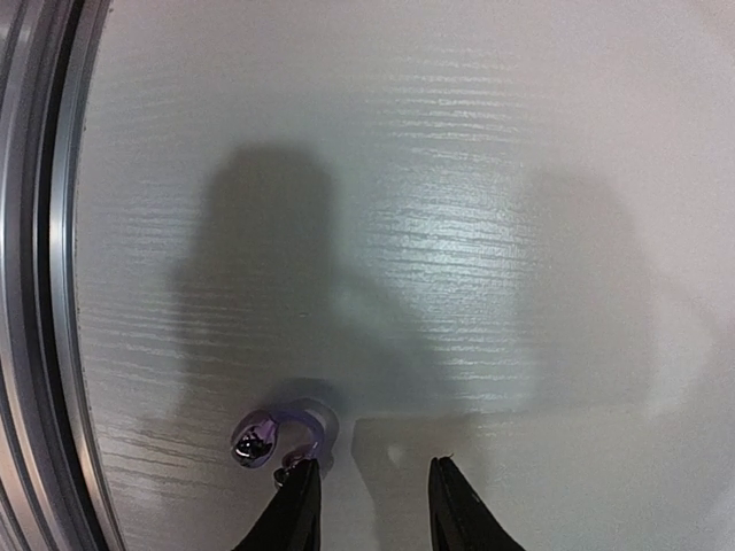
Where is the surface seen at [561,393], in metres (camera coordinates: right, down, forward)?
(0.064, 0.039, 0.116)

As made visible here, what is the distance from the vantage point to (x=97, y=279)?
0.362 feet

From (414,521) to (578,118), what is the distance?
14.8 cm

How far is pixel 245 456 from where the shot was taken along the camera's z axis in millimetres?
104

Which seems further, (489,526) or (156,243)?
(156,243)

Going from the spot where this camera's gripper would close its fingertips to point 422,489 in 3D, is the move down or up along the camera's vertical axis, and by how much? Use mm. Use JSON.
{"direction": "down", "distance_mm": 20}

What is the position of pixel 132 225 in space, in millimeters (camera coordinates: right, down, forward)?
(-75, -16, 109)

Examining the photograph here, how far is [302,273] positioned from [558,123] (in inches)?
3.62

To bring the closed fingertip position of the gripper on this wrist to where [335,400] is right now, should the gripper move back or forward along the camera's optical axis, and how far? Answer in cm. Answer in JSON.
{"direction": "forward", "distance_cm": 2.2}

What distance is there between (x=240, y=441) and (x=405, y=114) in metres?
0.108

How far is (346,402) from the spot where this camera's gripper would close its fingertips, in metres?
0.027

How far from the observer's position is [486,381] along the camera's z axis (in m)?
0.115

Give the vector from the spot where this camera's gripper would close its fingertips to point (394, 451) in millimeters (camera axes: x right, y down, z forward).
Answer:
(7, 4, 24)

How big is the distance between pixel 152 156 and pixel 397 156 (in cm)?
7.7

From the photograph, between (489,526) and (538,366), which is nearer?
(489,526)

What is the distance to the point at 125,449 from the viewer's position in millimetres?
117

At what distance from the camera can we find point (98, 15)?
0.101 metres

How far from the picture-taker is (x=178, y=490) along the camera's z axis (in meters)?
0.118

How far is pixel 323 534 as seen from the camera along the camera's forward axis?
0.120 metres

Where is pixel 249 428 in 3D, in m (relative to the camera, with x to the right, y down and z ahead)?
(-0.036, 0.047, 0.109)

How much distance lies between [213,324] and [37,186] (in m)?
0.096

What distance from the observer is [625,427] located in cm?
11.8

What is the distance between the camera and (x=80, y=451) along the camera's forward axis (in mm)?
123

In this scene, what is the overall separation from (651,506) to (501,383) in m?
0.112
